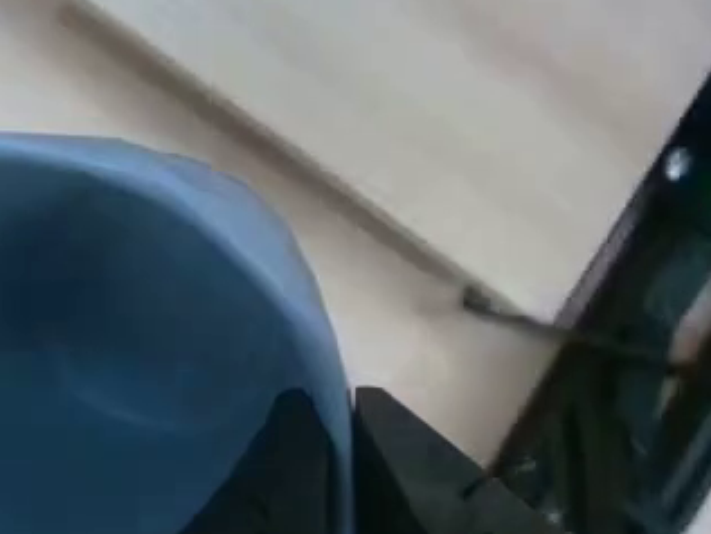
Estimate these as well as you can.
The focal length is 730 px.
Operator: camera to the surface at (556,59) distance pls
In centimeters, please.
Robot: approximately 22.6 cm
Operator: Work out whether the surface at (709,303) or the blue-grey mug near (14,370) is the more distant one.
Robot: the surface at (709,303)
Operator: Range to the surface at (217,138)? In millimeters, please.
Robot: approximately 239 mm
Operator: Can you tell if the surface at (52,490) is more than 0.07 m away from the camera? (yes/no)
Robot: yes
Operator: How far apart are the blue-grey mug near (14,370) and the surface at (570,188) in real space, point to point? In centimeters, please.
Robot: approximately 16.7 cm
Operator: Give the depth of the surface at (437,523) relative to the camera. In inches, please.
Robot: approximately 2.6 in
